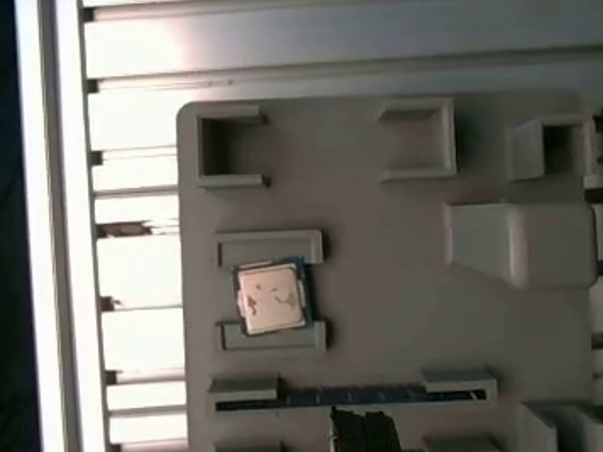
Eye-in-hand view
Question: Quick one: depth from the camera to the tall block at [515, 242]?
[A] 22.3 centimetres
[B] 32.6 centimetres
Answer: A

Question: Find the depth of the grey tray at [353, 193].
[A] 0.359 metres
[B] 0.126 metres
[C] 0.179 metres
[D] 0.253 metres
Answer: A

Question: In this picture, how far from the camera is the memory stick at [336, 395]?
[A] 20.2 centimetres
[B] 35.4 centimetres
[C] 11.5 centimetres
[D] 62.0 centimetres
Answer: B

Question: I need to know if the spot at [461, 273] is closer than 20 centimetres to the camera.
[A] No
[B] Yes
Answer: A

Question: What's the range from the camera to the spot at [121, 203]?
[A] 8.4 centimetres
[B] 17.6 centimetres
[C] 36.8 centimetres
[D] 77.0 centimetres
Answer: C

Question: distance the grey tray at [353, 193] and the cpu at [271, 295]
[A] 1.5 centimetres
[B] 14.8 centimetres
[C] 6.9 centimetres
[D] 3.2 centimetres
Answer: C

